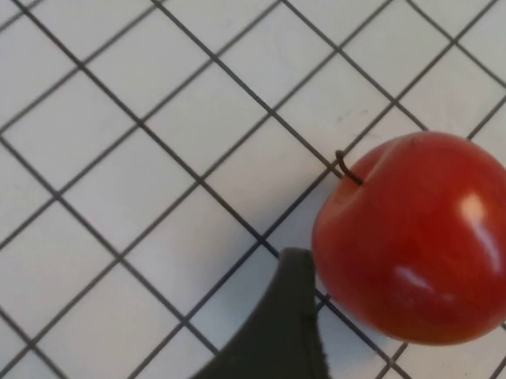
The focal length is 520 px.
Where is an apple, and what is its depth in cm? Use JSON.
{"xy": [427, 239], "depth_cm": 14.3}
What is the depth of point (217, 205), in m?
0.230
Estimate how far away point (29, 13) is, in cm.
23.8
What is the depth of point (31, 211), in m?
0.223
